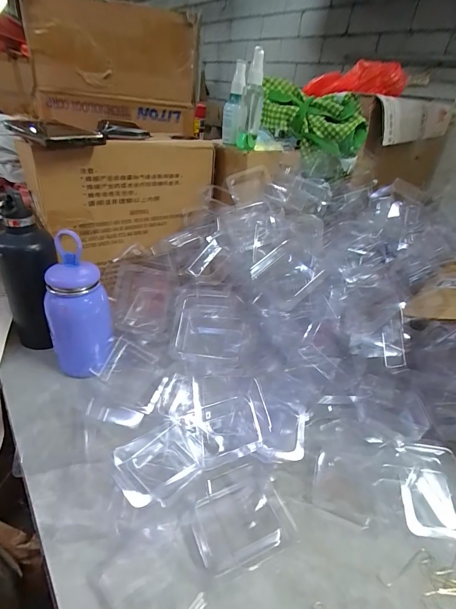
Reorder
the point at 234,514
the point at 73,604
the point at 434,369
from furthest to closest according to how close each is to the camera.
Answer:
1. the point at 434,369
2. the point at 234,514
3. the point at 73,604

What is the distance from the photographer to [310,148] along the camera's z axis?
599mm

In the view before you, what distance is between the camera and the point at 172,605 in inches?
10.32

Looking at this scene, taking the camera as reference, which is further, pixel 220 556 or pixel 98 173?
pixel 98 173

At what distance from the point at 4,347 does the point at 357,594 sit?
506 mm

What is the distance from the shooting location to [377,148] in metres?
0.678

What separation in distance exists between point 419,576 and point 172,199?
578 mm

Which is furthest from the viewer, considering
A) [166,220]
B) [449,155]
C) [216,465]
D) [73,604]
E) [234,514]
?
[449,155]

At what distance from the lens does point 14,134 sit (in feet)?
1.691

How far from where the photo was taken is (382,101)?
2.052 feet

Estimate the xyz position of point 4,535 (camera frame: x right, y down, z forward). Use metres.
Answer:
(-0.358, 0.371, 0.526)

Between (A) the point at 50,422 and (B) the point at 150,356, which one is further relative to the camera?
(B) the point at 150,356

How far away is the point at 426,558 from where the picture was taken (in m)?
0.309

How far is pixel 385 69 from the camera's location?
66.7 centimetres

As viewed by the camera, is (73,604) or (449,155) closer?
(73,604)

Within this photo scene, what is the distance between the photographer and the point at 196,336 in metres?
0.456

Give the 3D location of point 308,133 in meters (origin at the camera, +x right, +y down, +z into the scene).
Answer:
(0.145, -0.306, 0.588)

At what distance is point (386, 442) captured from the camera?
391mm

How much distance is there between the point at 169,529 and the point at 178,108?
29.88 inches

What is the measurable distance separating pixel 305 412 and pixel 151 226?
1.294 ft

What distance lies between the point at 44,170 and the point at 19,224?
92 mm

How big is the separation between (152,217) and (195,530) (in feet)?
1.495

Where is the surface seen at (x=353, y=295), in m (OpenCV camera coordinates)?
(0.179, -0.012, 0.468)
